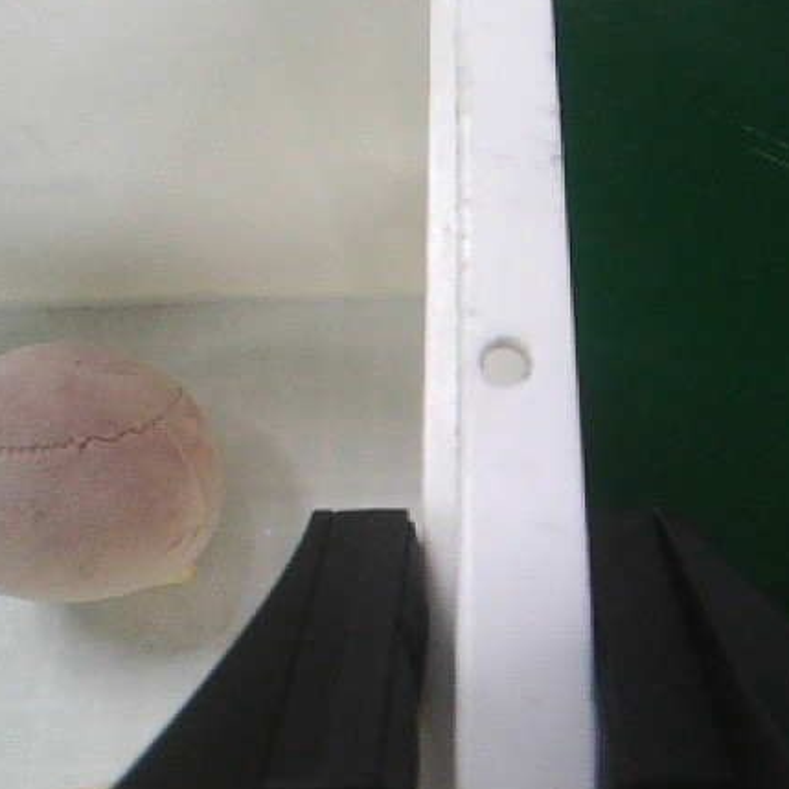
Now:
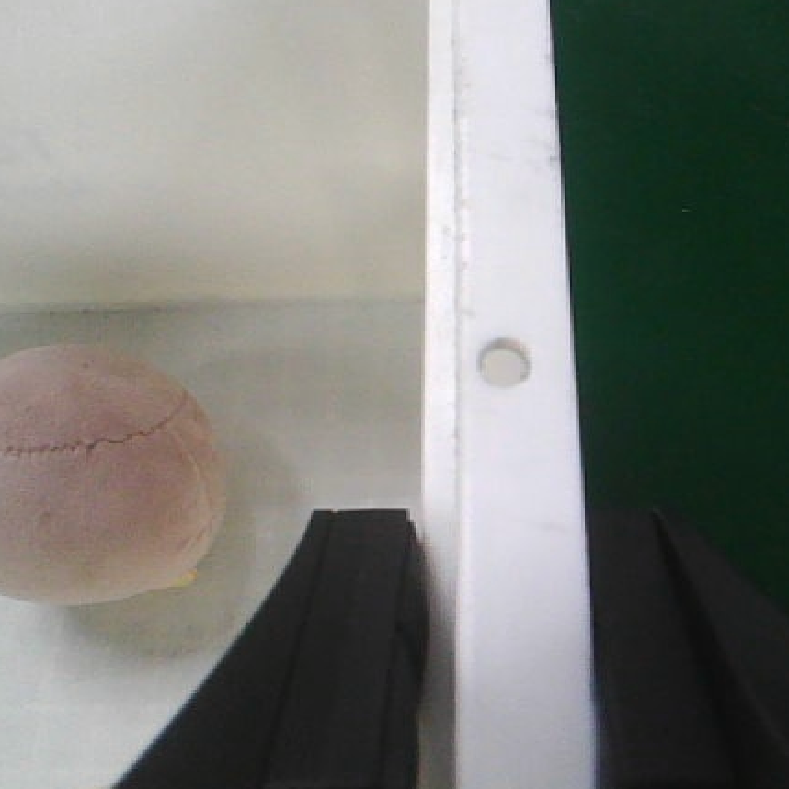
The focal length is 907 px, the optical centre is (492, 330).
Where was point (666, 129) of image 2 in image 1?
[659, 124]
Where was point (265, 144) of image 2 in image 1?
[260, 139]
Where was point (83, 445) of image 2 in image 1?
[75, 444]
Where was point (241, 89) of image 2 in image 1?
[235, 83]
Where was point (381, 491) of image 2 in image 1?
[380, 488]
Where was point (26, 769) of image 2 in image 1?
[26, 767]
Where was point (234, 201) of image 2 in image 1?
[229, 197]
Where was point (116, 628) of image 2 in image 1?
[115, 625]
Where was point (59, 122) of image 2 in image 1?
[53, 118]
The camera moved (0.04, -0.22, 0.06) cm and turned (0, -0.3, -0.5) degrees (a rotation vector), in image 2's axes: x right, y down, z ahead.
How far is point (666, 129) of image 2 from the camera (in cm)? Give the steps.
Same point in image 1: (659, 124)
Lens distortion: small
Without the rotation = (659, 124) rotated by (0, 0.3, 0.5) degrees = (666, 125)
Shift in y = 125 - 129 = -4 px, too small to triangulate
Depth: about 48.3 cm
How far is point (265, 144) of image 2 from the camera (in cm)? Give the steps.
Same point in image 1: (260, 139)
Lens distortion: small
Without the rotation = (260, 139) rotated by (0, 0.3, 0.5) degrees = (267, 137)
Shift in y = 137 - 144 = -7 px, too small to triangulate
Depth: about 26.6 cm
